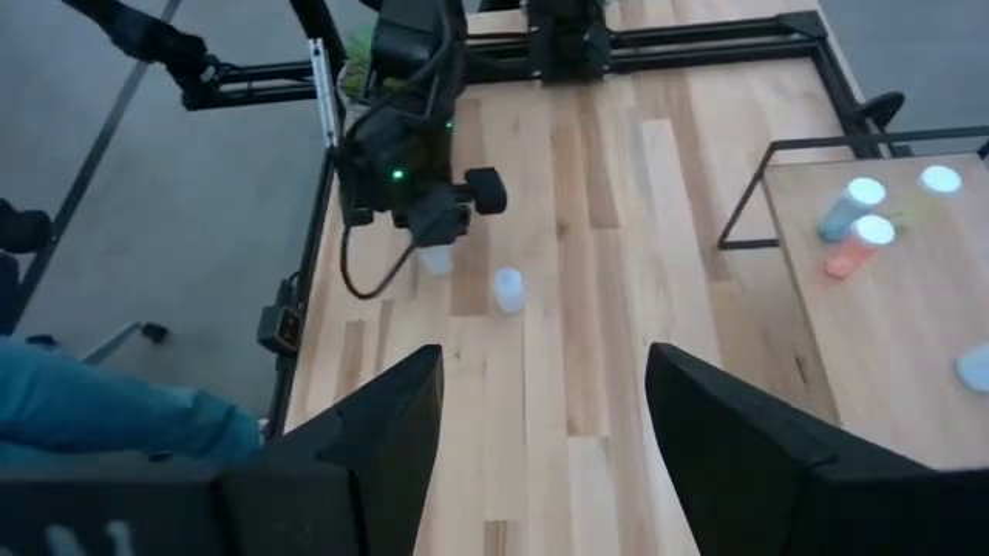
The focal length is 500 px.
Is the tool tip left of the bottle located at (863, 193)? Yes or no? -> Yes.
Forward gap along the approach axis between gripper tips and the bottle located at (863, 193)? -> I'd say 0.302 metres.
